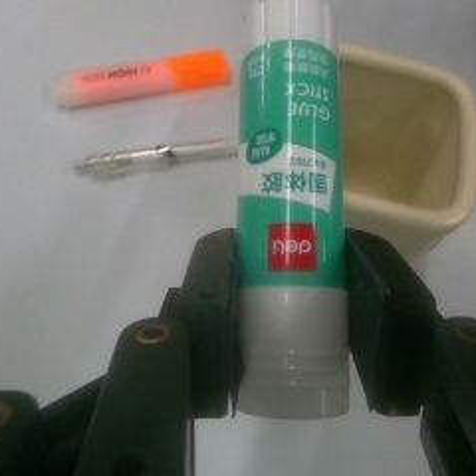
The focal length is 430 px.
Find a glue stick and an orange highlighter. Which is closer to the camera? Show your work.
Glue stick: pixel (290, 223), depth ≈ 8.3 cm
Orange highlighter: pixel (193, 70), depth ≈ 29.6 cm
Compare the depths: 8.3 < 29.6
Closer to the camera: glue stick
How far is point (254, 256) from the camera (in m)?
0.085
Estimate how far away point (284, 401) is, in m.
0.078
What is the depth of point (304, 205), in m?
0.084
